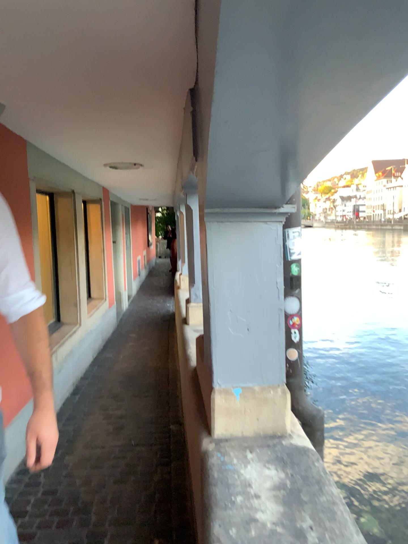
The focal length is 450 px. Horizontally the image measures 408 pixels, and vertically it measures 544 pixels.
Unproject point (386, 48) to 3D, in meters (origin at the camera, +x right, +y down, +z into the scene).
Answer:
(0.24, -0.28, 0.59)

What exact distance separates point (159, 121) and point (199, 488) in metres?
2.03

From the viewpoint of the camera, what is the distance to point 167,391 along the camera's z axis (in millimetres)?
4027

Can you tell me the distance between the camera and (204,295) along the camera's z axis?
1.74 metres

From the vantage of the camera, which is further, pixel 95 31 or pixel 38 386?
pixel 95 31

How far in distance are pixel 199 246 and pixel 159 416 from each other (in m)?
2.22

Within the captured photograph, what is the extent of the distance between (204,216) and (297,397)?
97cm

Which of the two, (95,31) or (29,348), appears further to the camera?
(95,31)

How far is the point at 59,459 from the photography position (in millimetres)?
2887

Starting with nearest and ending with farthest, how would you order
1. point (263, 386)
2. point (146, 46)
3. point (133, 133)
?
point (146, 46) → point (263, 386) → point (133, 133)

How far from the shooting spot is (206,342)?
179 cm

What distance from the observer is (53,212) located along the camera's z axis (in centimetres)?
458

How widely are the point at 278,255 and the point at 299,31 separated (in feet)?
4.03

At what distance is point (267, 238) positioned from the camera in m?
1.72

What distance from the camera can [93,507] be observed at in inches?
93.0

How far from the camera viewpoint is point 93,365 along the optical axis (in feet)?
15.5

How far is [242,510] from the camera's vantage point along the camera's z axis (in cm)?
127

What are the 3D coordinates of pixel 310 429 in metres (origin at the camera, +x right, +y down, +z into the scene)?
(0.47, 0.71, 1.97)

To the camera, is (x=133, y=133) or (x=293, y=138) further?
(x=133, y=133)

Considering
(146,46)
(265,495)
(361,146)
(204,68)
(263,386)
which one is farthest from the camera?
(263,386)

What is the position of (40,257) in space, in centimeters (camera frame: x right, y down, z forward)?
(-162, -9, 450)

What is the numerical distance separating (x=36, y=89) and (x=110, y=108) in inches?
18.2

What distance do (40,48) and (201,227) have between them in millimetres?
803
